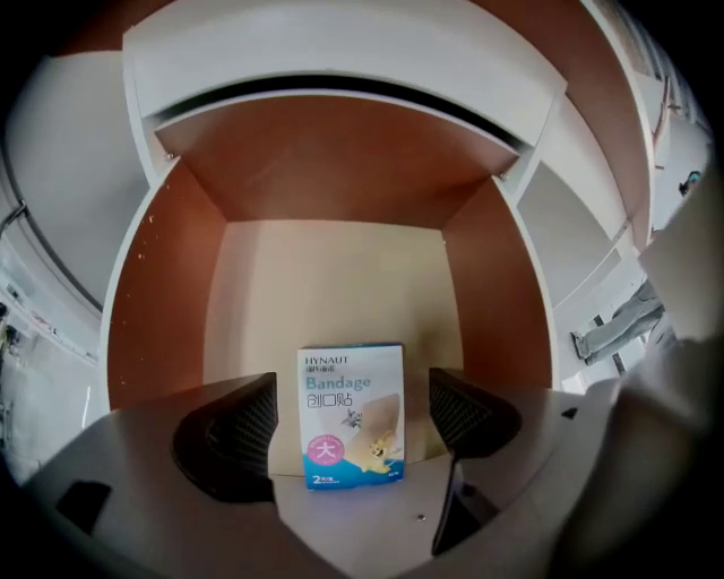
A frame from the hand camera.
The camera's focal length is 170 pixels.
distance from camera to the surface at (277, 162): 113 millimetres
the surface at (516, 297) camera range: 108 millimetres
the surface at (292, 396) camera depth: 139 millimetres
lens-to-surface at (224, 206) distance: 146 millimetres
the surface at (231, 171) z distance from camera: 110 millimetres
3D dist the surface at (502, 319) to the surface at (231, 171): 270 millimetres
estimated depth of the surface at (296, 291): 163 millimetres
